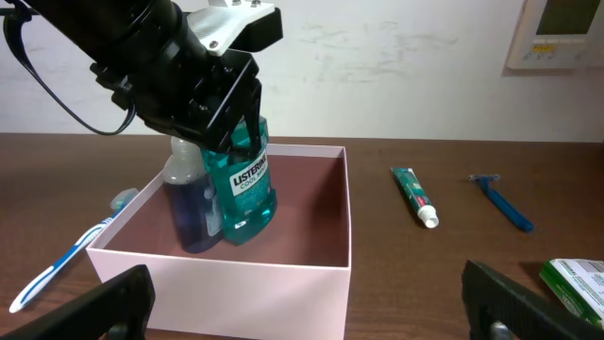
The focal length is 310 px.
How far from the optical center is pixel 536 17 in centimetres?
49.0

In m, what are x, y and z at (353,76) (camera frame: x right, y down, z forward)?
(0.100, -0.172, 0.567)

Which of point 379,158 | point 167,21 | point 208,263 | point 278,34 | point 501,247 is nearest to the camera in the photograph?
point 167,21

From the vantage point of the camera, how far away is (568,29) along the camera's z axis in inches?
19.49

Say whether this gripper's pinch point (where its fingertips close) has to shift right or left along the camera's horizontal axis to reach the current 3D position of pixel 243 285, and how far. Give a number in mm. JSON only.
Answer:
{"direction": "left", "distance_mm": 40}

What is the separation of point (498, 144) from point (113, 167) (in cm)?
71.6

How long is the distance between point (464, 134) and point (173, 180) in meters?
0.555

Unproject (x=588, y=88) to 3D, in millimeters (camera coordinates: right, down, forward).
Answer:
(524, -146, 550)

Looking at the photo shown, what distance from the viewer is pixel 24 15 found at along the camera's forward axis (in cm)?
17.4

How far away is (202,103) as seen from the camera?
20.9cm

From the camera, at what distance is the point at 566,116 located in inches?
22.79

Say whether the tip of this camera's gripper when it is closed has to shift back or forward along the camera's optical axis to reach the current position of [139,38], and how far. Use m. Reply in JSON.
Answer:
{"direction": "forward", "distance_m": 0.068}

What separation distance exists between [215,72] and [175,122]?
4.4 cm

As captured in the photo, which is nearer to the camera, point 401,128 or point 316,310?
point 316,310

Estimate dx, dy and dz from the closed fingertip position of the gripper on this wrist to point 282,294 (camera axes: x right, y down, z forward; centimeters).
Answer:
(-1.2, 5.5, 12.5)

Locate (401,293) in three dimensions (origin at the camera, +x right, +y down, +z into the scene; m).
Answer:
(0.100, 0.121, 0.297)

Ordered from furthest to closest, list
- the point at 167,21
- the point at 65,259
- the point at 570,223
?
the point at 570,223 → the point at 65,259 → the point at 167,21

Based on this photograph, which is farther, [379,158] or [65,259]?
[379,158]

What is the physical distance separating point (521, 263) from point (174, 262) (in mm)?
349

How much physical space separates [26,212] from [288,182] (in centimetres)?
35.9

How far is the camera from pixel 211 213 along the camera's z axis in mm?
335

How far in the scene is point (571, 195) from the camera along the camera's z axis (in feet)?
1.446

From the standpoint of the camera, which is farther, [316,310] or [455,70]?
[455,70]

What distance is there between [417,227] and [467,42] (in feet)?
1.163

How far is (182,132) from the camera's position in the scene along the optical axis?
0.697ft

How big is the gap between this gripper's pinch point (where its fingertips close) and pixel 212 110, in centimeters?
14.4

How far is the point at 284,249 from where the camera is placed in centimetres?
35.0
